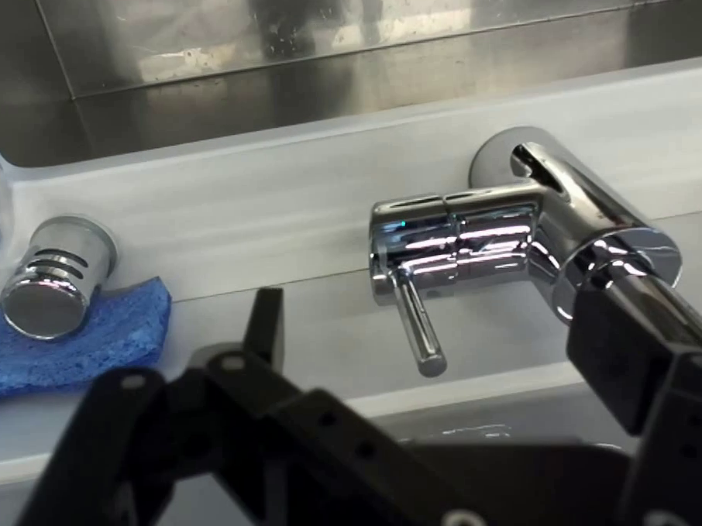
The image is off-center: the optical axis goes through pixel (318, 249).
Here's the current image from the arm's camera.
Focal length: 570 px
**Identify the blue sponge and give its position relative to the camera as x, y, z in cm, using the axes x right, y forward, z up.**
[-9.3, 27.9, -4.1]

